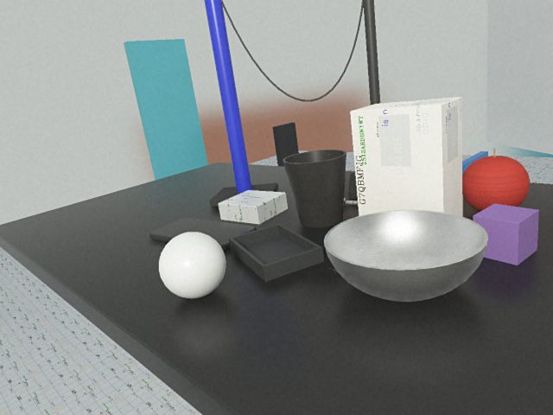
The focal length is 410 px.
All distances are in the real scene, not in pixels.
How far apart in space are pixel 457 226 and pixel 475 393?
0.185 metres

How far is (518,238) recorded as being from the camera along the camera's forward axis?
0.388 metres

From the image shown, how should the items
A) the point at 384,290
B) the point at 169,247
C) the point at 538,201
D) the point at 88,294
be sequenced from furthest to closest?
1. the point at 538,201
2. the point at 88,294
3. the point at 169,247
4. the point at 384,290

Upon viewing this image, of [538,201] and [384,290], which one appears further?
[538,201]

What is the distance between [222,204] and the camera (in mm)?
650

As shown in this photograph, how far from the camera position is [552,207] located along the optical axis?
1.715 feet

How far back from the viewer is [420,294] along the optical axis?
329mm

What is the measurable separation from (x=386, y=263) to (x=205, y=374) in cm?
21.6

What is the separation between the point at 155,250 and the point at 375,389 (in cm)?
38.5

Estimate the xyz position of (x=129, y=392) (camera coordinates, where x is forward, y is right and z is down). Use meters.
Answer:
(1.722, -0.612, 0.767)

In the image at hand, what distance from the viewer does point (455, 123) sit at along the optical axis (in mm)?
440

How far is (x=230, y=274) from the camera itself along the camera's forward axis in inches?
18.31

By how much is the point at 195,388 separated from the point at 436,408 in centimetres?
16.4

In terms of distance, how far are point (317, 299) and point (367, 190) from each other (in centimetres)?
15.9

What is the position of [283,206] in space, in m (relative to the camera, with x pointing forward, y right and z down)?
(0.660, 0.012, -0.002)

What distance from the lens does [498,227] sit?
39.9cm

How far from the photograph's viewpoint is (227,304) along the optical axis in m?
0.401

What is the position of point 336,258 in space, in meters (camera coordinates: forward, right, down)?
(0.353, 0.051, 0.044)

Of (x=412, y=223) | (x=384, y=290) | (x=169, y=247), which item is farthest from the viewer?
(x=412, y=223)

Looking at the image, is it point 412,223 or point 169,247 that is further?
point 412,223

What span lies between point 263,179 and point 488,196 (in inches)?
19.45

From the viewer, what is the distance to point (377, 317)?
0.346m
